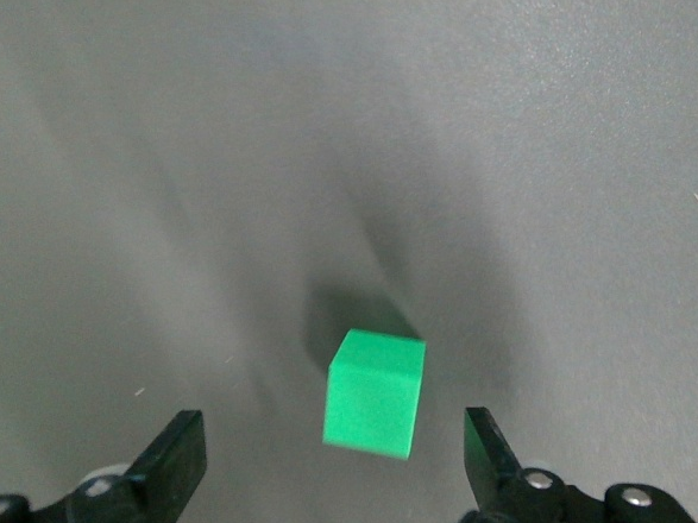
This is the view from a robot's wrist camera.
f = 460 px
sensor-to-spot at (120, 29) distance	0.196 metres
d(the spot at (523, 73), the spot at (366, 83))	0.059 metres
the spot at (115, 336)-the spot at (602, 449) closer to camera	the spot at (602, 449)
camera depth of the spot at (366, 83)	0.180 metres
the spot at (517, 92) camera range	0.170 metres
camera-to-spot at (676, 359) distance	0.179 metres
